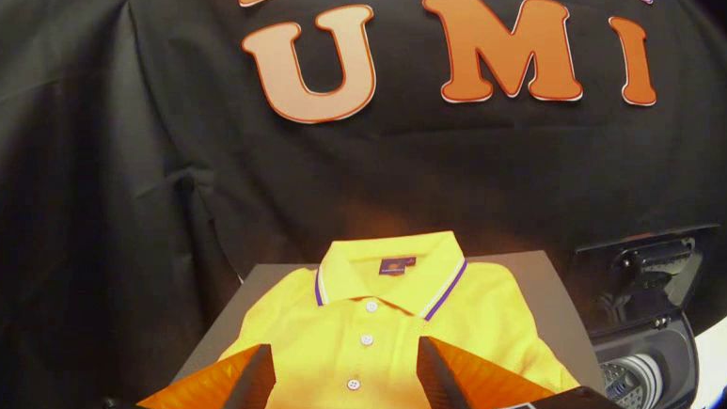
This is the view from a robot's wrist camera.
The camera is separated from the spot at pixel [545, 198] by 70.1 centimetres.
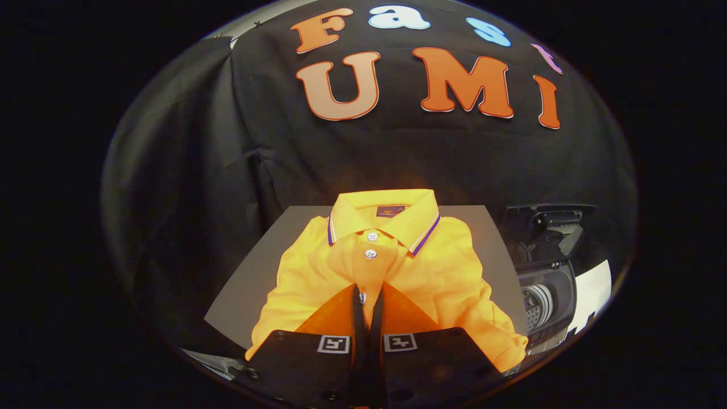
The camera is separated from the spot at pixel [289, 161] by 70.3 centimetres.
